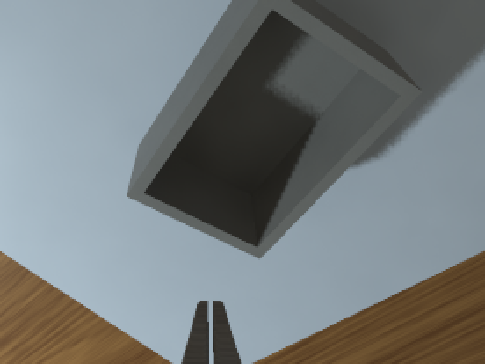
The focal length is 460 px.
what is distance of the spot at pixel (62, 90) to the camera
(in mm)
Answer: 248 millimeters.
Is distance camera to the tray @ (268, 117) smaller than 170 millimeters? Return a boolean.
Answer: False
Need depth of the spot at pixel (468, 220) from the camera. (in mm)
Answer: 323 millimeters.
Looking at this photo, what's the depth of the spot at pixel (16, 176) (mm)?
Answer: 281 millimeters.
If you measured from the camera, would the spot at pixel (347, 68) or the spot at pixel (347, 53) be closer?
Answer: The spot at pixel (347, 53).
Report the point-to-point distance between the tray @ (268, 117) and the spot at pixel (62, 90). (in mm)
Answer: 116 millimeters.
Measure the spot at pixel (16, 176) to the spot at pixel (468, 220), straight line. (in mm)
Answer: 296 millimeters.
